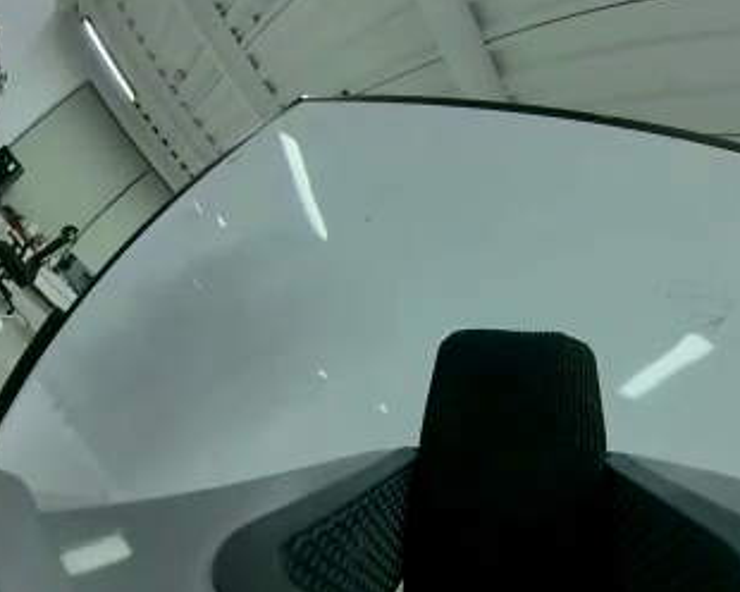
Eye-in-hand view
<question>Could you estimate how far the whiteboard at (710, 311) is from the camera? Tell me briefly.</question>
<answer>Depth: 17 cm.</answer>
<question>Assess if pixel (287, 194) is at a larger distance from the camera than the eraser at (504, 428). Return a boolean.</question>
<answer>True</answer>
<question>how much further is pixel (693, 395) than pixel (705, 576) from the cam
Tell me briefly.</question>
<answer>Just about 11 cm.</answer>
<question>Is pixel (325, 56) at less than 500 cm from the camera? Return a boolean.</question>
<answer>True</answer>
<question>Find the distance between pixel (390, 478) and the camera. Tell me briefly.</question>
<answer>The camera is 10 cm from pixel (390, 478).</answer>
